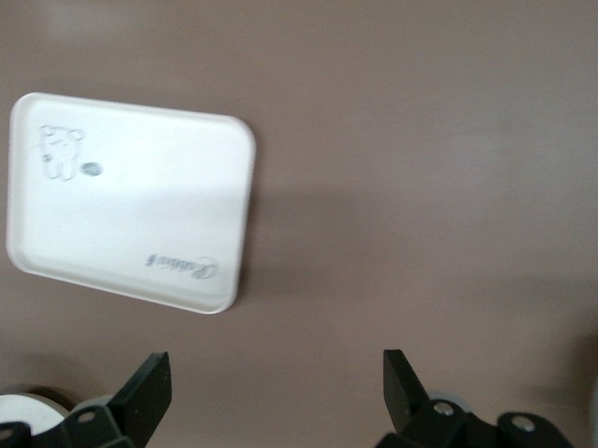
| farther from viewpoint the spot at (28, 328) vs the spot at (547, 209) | the spot at (28, 328) |
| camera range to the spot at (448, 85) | 34.1 cm |
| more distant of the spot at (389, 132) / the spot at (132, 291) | the spot at (132, 291) |
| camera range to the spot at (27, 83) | 43.1 cm |
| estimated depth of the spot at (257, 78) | 37.7 cm |
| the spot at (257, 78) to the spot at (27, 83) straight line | 28.9 cm |
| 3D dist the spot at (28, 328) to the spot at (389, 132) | 51.5 cm |
